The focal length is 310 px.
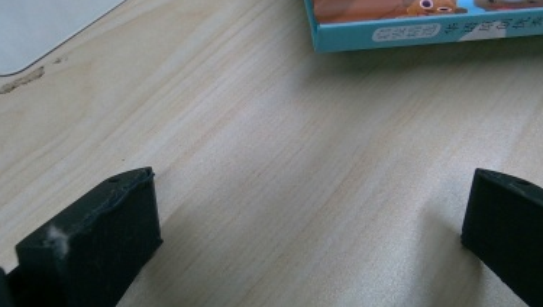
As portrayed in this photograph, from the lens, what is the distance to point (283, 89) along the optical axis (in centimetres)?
12.1

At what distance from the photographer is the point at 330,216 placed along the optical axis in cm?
9.8

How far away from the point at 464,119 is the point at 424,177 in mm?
30

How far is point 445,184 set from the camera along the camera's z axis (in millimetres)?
101

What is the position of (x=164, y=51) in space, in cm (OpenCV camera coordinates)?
(-4.4, -4.2, 13.2)

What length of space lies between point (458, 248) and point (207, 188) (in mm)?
80

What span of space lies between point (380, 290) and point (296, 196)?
3.7cm

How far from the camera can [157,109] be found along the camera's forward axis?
118mm

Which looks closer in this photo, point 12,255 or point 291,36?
point 12,255

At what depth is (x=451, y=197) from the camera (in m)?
0.099

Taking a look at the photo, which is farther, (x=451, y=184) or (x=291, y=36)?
(x=291, y=36)

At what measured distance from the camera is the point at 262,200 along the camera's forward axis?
101 mm

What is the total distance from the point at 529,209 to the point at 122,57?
5.65 inches

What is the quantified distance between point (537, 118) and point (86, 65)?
6.92 inches

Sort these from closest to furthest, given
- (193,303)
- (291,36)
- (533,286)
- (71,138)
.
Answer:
(533,286) → (193,303) → (71,138) → (291,36)

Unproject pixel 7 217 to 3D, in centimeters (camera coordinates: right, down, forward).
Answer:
(-8.3, 2.0, 10.1)

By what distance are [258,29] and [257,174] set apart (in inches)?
2.69

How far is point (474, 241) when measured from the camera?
84 millimetres

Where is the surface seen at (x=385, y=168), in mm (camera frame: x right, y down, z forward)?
(39, 5, 105)

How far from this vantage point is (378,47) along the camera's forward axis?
0.309 feet

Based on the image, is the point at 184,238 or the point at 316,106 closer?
the point at 184,238

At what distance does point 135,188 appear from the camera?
0.073 m

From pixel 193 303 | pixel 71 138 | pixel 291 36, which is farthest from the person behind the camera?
pixel 291 36
